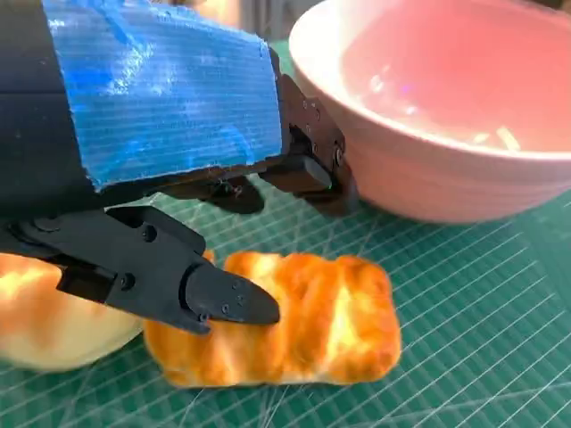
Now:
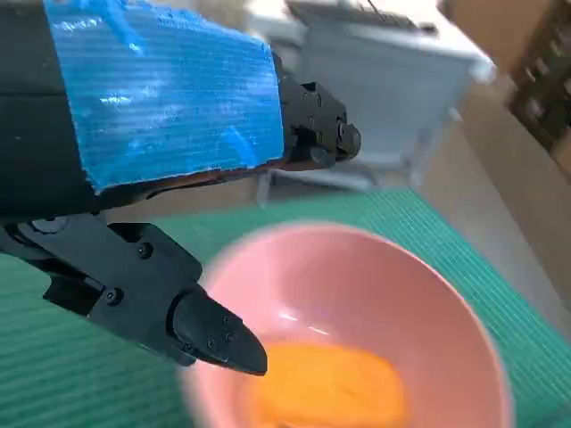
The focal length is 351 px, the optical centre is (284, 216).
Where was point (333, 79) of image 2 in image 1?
out of view
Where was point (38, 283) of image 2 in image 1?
hidden
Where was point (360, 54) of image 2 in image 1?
out of view
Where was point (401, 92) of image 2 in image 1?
out of view
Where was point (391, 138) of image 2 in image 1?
out of view
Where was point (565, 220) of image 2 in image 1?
out of view
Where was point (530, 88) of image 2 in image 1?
out of view
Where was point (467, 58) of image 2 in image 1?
out of view
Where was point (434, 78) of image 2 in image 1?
out of view
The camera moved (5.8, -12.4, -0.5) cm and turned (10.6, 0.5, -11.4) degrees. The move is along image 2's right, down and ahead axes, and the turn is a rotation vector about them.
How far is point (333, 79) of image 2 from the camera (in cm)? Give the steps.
In image 1: out of view, so can't triangulate
Depth by eye ≈ 94.1 cm
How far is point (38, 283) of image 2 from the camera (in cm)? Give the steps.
In image 1: hidden, so can't triangulate
Depth by eye ≈ 32.0 cm
